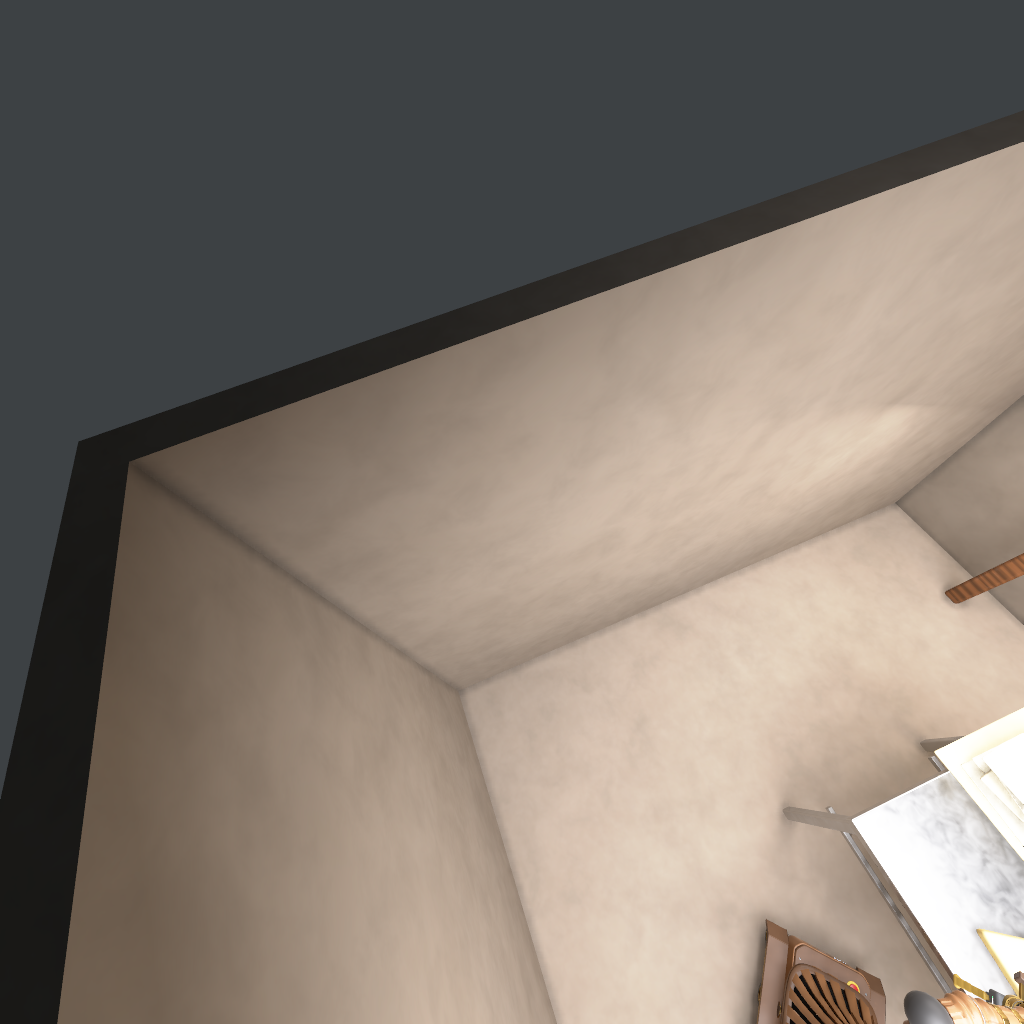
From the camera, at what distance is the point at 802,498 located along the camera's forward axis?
2.25m

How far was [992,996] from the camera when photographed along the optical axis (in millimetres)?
1200

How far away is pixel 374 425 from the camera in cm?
87.0

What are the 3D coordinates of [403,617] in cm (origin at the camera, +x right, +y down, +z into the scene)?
(-40.5, 39.4, 163.4)

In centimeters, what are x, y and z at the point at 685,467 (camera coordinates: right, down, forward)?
(59.5, -15.3, 150.2)

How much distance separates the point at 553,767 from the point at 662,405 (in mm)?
2253

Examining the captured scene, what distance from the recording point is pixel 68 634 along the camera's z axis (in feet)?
1.92

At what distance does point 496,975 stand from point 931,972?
189.1 cm

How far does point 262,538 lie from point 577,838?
236.9 centimetres

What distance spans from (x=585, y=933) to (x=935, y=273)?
9.833ft

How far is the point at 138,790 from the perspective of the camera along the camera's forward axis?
538mm

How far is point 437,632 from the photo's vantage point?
1881mm

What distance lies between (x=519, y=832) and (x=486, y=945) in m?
0.94

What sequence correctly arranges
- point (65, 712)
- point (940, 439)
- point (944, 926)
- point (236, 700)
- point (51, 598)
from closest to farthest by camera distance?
1. point (65, 712)
2. point (51, 598)
3. point (236, 700)
4. point (944, 926)
5. point (940, 439)

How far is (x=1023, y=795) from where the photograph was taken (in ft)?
5.04

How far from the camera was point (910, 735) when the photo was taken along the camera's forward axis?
2.42 meters

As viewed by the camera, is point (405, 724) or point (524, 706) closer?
point (405, 724)

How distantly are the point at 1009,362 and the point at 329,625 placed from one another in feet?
9.23

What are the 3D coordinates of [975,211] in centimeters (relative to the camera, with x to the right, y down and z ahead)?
(107.2, -69.5, 101.2)

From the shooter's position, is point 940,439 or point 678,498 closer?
point 678,498

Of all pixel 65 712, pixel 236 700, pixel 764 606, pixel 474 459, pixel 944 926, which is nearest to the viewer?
pixel 65 712

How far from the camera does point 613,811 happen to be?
94.86 inches

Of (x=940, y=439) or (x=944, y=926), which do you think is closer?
(x=944, y=926)
